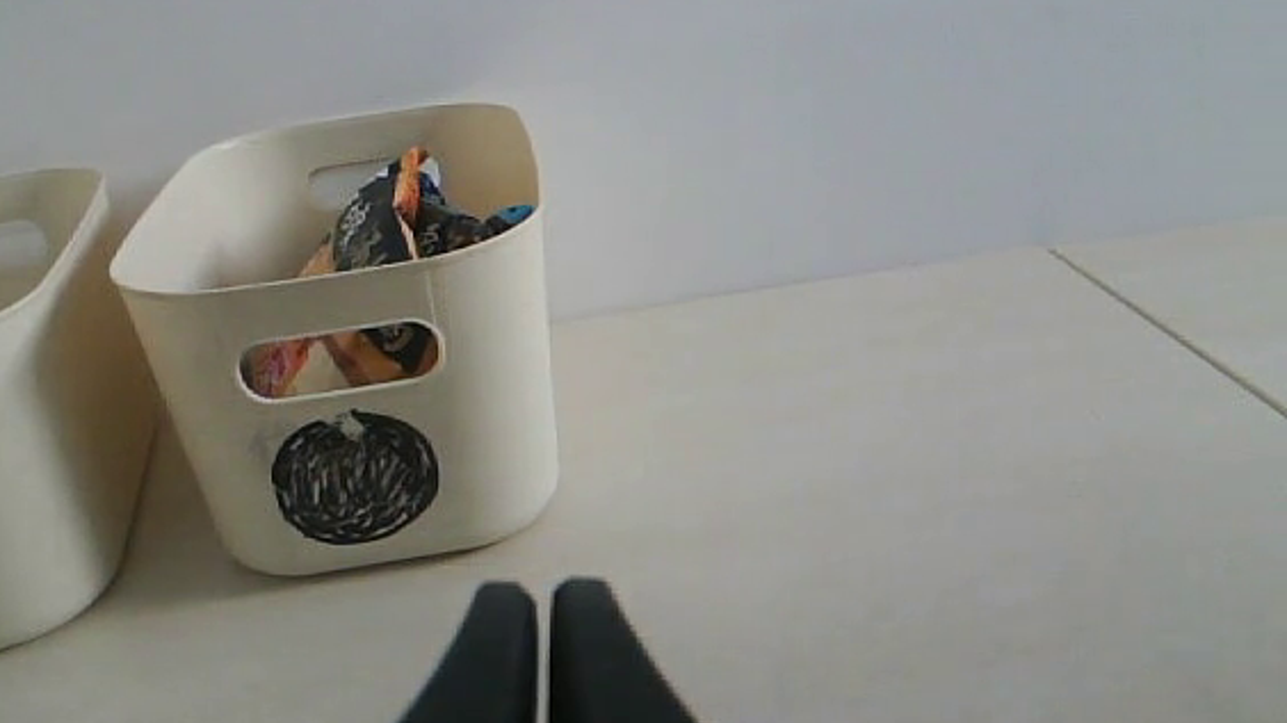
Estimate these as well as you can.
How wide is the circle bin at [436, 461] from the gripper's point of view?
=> 157mm.
